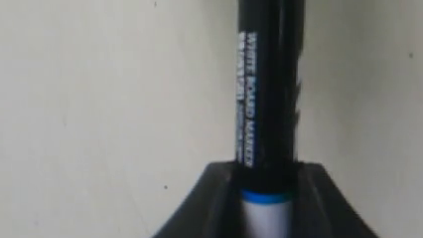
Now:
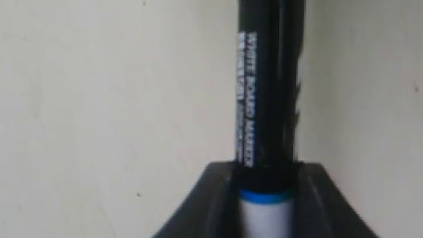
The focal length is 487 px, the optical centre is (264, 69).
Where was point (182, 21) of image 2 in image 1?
[193, 0]
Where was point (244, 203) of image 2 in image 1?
moved
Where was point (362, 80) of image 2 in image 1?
[365, 36]
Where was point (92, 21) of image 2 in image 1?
[111, 10]
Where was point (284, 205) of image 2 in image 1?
moved
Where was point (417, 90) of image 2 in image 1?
[418, 39]
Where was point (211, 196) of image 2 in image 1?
on the gripper
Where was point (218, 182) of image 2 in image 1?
on the gripper
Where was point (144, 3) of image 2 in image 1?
out of view
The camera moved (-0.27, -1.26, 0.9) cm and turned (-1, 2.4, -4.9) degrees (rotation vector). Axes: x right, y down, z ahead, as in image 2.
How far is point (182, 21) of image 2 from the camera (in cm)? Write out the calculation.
Match in image 1: (193, 0)
Lens distortion: small
With the camera's turn undone = (193, 0) rotated by (1, -2.4, 4.9) degrees = (178, -16)
Disparity in y = -16 - 21 = -37 px
Pixels from centre = -16 - 69 = -85 px
Depth = (focal length * move down - pixels from centre * move ahead) / disparity = (487 * (-1.26) - (-85) * 0.9) / (-37) = (-613.62 - (-76.5)) / (-37) = -537.12 / (-37) = 14.5 cm
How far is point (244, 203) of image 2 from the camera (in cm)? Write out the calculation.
Match in image 1: it moved, so can't triangulate
Estimated depth ~ 10.2 cm
